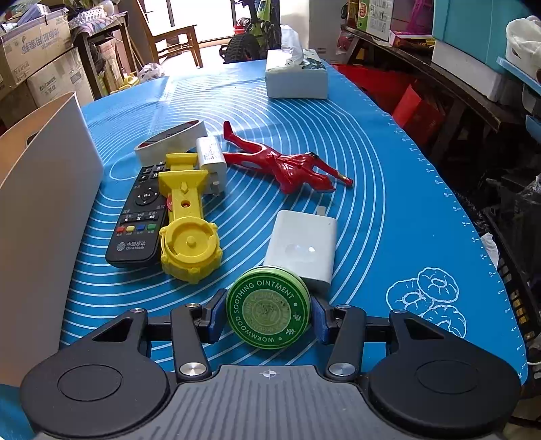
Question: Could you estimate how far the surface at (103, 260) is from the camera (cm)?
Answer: 19.0 cm

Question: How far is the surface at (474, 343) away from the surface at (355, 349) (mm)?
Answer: 156 mm

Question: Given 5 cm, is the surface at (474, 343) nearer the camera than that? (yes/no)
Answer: no

